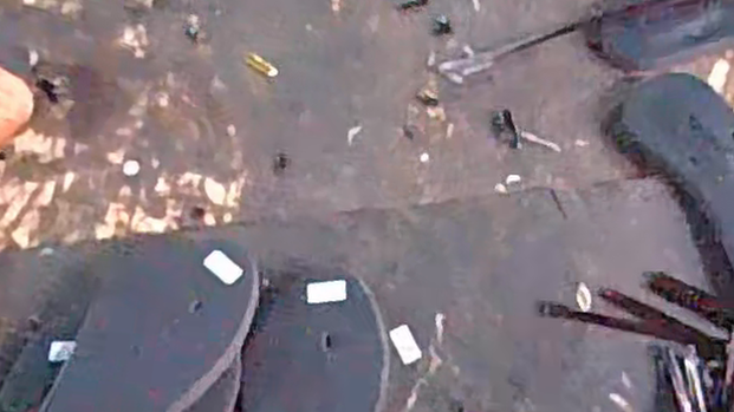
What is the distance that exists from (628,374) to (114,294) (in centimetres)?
33.8

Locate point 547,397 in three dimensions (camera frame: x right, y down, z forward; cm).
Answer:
(11.3, 12.0, 55.1)

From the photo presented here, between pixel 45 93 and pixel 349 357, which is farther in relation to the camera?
pixel 45 93

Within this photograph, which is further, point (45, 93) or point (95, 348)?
point (45, 93)

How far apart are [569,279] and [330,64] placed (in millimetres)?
262

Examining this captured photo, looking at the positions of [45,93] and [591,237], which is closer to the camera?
[591,237]

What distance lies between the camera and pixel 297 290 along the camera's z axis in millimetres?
588

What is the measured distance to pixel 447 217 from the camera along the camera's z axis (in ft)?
2.049

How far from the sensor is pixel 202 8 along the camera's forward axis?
0.748 metres

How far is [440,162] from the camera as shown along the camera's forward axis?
0.651 meters

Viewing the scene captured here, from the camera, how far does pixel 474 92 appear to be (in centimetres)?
67.3

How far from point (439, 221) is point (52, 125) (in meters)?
0.328

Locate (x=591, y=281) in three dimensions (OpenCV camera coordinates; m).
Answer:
(0.149, 0.050, 0.580)

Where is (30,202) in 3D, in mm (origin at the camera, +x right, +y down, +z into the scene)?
(-257, -3, 692)

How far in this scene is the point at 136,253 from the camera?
625mm

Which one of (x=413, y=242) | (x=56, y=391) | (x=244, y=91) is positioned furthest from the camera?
(x=244, y=91)

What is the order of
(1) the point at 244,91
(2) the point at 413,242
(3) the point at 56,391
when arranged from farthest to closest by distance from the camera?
(1) the point at 244,91, (2) the point at 413,242, (3) the point at 56,391

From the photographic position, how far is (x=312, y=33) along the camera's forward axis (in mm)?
721

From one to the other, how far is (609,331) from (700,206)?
4.38 inches

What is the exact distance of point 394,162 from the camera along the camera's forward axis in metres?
0.657

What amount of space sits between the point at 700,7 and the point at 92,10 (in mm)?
508

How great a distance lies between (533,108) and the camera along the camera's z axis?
0.657 m

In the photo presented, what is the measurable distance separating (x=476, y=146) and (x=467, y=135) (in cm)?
1.3
